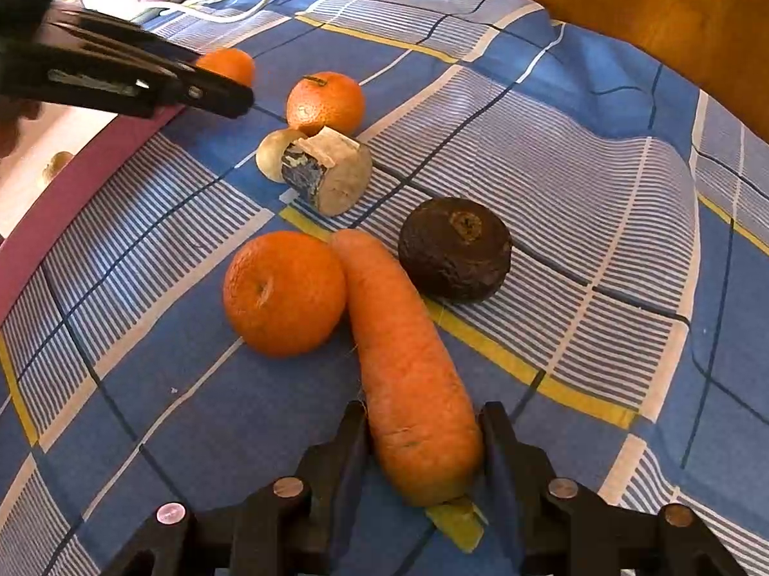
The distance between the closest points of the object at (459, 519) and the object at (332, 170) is 5 inches.
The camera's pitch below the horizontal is 59°.
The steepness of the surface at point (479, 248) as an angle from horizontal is 9°.
